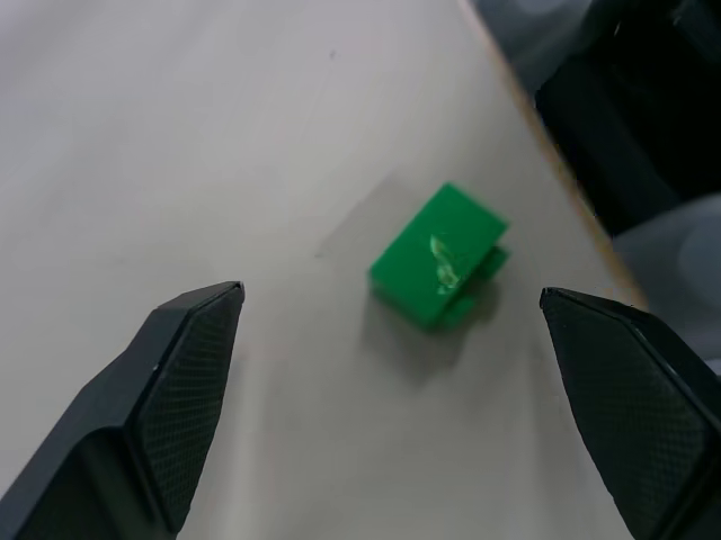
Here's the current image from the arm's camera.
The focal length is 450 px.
Input: So how far away from us is point (249, 378) in this picture? Answer in a sentence.
Output: The depth is 11.5 cm.
Input: Camera-to-point (504, 243) range? Tell me briefly.
Output: Around 12.4 cm.
Input: At what distance from the camera does the block at (442, 258) appear? Tell me briefly.
Output: Roughly 10.5 cm from the viewpoint.
Input: So how far away from us is point (623, 437) in this picture? Answer in a sentence.
Output: That's 7.2 cm.
Input: Give me the direct distance from point (416, 298) to the block at (442, 258). Answer in a sentence.
Output: The distance is about 1.2 cm.
Input: Which of the two, point (480, 24) or point (461, 423), is further from the camera? Answer in a sentence.
Output: Point (480, 24) lies farther out.
Input: Depth estimate for point (416, 298), please. Answer in a sentence.
Output: I'd say 10.2 cm.
Input: If I'm looking through this camera, how far away is point (394, 260)? Tell me briefly.
Output: 10.6 cm or so.
